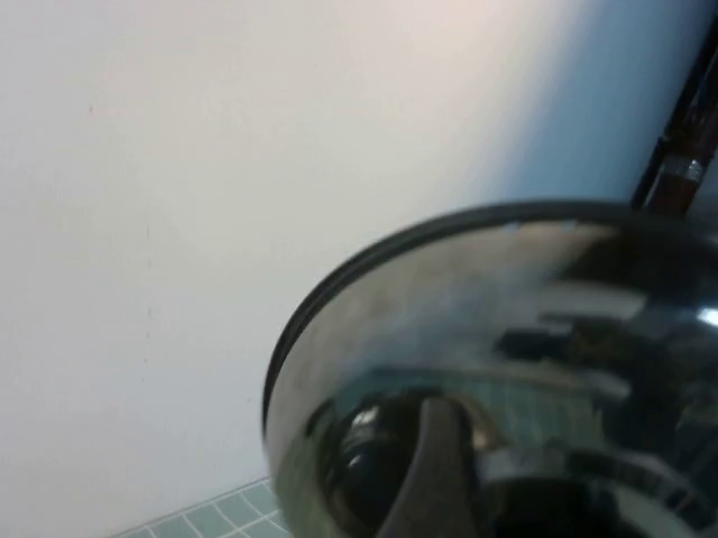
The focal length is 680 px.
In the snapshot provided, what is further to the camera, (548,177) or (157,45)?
(548,177)

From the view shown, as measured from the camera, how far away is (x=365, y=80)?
0.520 meters

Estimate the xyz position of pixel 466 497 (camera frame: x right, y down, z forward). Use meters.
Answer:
(0.013, 0.026, 0.080)

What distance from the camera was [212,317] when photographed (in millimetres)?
517

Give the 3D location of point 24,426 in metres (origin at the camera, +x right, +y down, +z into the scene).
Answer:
(-0.204, 0.092, 0.421)

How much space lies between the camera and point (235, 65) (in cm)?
41.2

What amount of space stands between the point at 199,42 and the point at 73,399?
24.0 cm

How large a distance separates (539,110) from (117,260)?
563mm

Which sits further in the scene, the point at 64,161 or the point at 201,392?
the point at 201,392

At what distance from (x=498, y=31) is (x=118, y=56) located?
40.7cm

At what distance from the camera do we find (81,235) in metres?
0.387

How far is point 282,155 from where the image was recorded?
485mm

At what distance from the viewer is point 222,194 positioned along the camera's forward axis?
0.459m

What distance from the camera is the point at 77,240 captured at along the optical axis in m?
0.387

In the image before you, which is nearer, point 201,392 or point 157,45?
point 157,45

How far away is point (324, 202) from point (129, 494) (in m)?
0.280

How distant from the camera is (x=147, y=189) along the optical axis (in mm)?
407

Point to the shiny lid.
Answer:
[494,337]
